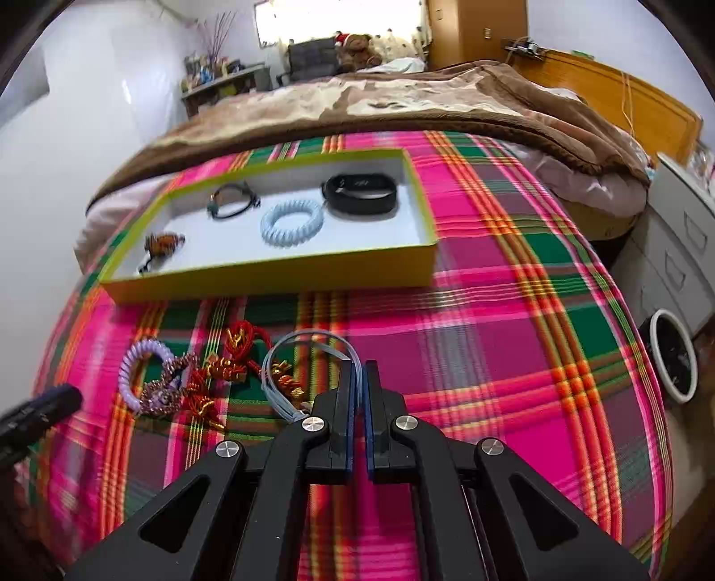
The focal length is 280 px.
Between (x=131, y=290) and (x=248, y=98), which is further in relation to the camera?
(x=248, y=98)

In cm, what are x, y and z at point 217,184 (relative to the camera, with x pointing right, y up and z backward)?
(-15.3, 12.8, -25.9)

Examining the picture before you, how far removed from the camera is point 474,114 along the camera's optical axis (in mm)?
423

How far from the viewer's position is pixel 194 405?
0.417ft

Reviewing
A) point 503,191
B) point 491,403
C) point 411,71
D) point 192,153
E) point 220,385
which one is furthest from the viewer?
point 411,71

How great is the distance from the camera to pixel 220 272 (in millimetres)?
155

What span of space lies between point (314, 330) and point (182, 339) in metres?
0.096

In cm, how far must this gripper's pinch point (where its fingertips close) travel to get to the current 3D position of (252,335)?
6.5

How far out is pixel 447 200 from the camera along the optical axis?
224 millimetres

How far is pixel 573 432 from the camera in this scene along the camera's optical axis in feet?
0.321

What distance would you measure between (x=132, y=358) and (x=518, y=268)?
0.907ft

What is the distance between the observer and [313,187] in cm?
25.9

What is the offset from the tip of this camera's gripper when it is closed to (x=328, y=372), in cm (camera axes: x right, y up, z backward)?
(-1.5, -0.1, -0.9)

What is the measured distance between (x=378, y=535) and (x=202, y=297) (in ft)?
0.603

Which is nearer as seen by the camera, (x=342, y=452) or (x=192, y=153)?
(x=342, y=452)

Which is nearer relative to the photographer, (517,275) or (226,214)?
(517,275)

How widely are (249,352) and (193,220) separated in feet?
0.652

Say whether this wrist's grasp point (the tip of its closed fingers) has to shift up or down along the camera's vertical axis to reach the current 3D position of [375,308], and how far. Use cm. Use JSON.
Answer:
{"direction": "up", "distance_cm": 3.2}

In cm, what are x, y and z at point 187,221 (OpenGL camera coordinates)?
(-18.8, 8.8, -25.8)

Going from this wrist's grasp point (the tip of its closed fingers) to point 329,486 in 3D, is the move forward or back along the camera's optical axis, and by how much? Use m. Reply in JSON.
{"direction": "back", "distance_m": 0.027}

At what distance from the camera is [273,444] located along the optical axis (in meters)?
0.067

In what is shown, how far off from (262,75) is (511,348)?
2658mm

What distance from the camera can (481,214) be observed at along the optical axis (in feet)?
0.684

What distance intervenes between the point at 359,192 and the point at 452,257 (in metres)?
0.111

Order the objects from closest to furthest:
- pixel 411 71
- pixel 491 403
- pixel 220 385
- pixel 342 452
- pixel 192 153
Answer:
pixel 342 452, pixel 491 403, pixel 220 385, pixel 192 153, pixel 411 71

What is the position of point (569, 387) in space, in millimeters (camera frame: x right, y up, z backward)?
(120, -49, -113)

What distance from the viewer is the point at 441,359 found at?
0.137m
